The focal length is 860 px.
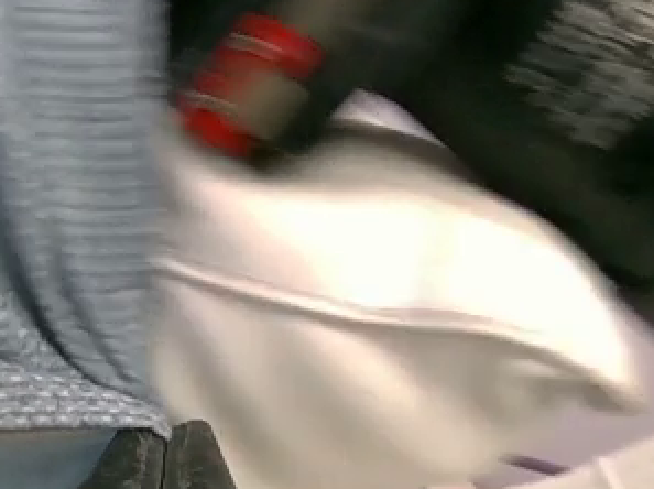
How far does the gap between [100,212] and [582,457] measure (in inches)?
15.44

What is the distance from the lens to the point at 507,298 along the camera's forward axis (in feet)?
0.470

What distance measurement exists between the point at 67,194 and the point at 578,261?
8.7 cm

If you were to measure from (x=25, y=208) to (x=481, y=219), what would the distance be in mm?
75

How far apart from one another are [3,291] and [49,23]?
4.2 centimetres

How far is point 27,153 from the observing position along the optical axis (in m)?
0.127

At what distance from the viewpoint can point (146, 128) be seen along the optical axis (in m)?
0.133

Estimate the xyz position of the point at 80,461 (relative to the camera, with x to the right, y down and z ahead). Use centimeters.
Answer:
(-3.9, 3.4, 13.1)

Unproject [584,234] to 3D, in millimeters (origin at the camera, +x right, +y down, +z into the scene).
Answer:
(42, -1, 151)

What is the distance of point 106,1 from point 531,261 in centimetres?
8.0

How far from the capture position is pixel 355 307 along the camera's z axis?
0.138 metres

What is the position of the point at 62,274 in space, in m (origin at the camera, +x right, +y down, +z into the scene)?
(-0.042, 0.004, 0.131)

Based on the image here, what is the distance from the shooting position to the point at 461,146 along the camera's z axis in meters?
0.151

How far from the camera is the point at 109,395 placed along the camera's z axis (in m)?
0.132

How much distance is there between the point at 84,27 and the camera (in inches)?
5.13

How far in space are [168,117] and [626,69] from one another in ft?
0.224

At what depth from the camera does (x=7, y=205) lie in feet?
0.417

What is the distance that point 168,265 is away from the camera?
0.137m
